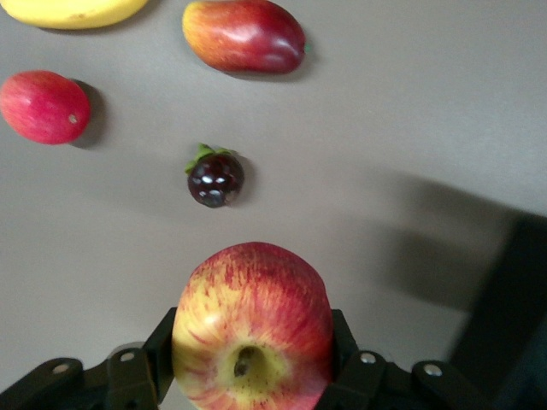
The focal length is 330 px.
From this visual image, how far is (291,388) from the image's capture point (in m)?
0.126

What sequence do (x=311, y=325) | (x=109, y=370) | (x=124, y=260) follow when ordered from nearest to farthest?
1. (x=109, y=370)
2. (x=311, y=325)
3. (x=124, y=260)

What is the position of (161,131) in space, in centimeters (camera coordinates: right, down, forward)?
(-13.3, -8.9, 38.4)

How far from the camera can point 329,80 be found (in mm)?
347

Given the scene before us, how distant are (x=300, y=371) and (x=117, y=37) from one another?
1.284 feet

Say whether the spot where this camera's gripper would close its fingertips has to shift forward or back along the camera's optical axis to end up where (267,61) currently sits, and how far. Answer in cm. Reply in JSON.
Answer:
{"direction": "forward", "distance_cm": 14.0}

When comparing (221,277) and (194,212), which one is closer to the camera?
(221,277)

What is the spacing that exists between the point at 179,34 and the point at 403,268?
0.365 metres

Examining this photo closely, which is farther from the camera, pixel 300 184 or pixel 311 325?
pixel 300 184

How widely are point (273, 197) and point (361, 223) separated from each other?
106 millimetres

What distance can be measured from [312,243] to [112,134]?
271 mm

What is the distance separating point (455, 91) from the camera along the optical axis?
335 millimetres

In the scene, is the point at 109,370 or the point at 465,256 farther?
the point at 465,256

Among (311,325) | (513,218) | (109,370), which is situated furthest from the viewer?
(513,218)

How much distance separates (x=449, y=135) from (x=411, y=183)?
0.062 meters

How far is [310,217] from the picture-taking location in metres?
0.389

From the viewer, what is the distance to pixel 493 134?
0.341m

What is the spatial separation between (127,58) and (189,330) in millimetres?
350

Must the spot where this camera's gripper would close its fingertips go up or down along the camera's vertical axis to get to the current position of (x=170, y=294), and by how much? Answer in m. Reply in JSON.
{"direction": "down", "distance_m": 0.052}

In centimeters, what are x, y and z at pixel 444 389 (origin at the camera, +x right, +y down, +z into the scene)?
(4.9, 5.2, 9.5)

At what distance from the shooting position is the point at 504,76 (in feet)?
1.070

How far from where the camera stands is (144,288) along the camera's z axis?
1.452 feet

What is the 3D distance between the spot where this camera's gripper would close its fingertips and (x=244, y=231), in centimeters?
24.4

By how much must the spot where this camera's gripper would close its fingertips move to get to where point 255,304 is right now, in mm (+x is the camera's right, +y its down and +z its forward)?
(3, -27, -42)

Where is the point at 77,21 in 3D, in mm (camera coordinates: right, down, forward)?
(-203, -191, 335)

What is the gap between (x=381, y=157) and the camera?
0.361m

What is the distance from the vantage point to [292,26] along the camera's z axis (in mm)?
299
